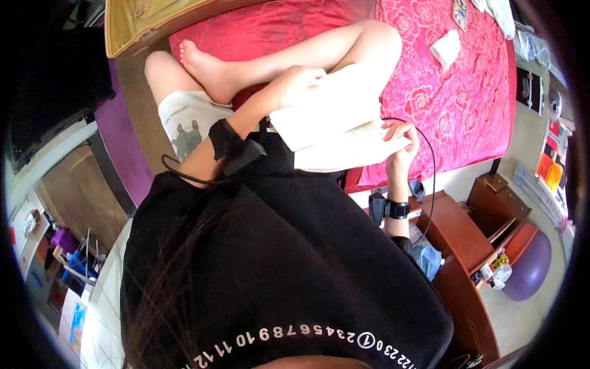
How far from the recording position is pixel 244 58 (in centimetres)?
40.7

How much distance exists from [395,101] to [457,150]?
1.112 ft

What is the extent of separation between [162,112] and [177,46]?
0.642ft

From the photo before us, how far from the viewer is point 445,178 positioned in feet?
3.96

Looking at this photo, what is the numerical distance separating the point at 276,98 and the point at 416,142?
0.26m

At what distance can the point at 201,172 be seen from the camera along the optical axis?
283 mm

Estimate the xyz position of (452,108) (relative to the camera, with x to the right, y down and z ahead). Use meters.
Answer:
(0.510, -0.222, 0.406)

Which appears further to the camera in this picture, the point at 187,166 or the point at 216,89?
the point at 216,89

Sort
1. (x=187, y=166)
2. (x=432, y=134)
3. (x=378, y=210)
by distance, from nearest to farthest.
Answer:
(x=187, y=166) → (x=378, y=210) → (x=432, y=134)

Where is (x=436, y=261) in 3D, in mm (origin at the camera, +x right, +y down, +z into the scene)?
(822, 471, 759)

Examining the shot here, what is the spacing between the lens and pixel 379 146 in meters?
0.32

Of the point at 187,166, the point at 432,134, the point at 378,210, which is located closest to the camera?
the point at 187,166

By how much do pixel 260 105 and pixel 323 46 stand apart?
0.23 meters

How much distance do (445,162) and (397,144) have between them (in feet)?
1.33

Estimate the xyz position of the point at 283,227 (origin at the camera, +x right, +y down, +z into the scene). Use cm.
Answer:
(-1.4, 7.4, 28.0)

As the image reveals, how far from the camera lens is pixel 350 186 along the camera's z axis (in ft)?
2.09

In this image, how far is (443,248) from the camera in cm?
82.7

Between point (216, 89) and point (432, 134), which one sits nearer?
point (216, 89)

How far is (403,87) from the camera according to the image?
395mm

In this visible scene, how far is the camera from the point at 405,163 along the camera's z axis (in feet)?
1.01

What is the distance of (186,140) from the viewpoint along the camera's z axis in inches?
15.19

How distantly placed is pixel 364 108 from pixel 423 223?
3.538ft
